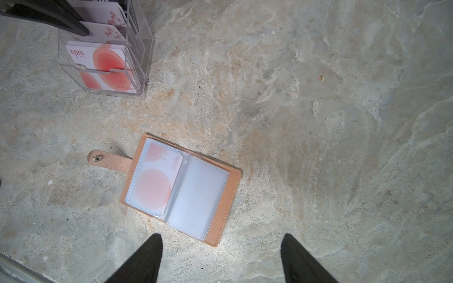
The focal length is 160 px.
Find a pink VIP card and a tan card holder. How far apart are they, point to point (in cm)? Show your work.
Pink VIP card: pixel (159, 161), depth ≈ 24.0 cm
Tan card holder: pixel (194, 210), depth ≈ 23.0 cm
Gap across the image ≈ 8.5 cm
Depth gap = 24.0 - 23.0 = 1.0 cm
Straight-line distance = √(gap across the image² + depth gap²) = √(8.5² + 1.0²) = 8.6 cm
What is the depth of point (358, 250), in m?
0.21
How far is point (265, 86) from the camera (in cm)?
23.7
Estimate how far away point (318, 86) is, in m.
0.23
